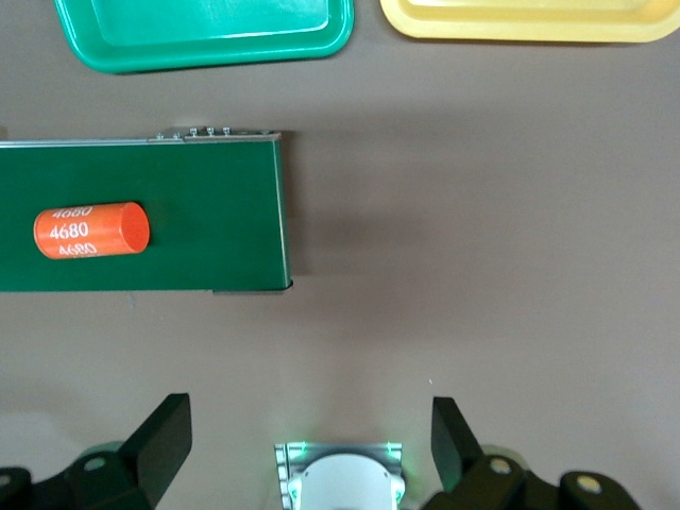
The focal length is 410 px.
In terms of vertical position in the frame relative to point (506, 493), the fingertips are further up.
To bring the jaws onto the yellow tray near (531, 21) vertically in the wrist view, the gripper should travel 23.8 centimetres up.
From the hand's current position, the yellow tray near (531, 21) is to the right.
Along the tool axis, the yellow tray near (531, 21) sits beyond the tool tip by 21.1 centimetres.
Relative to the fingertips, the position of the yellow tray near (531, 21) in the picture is higher.
